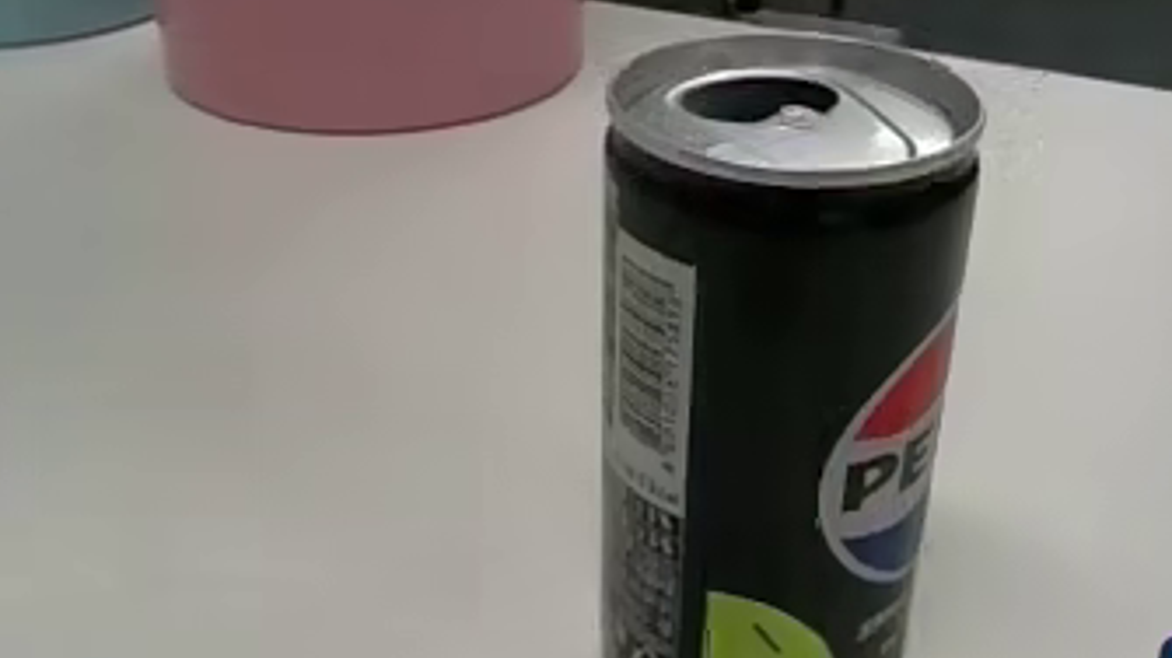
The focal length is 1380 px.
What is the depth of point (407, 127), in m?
0.439
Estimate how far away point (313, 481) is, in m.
0.281
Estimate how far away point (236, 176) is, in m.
0.409
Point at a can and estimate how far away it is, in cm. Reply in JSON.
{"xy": [781, 274], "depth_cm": 17.4}
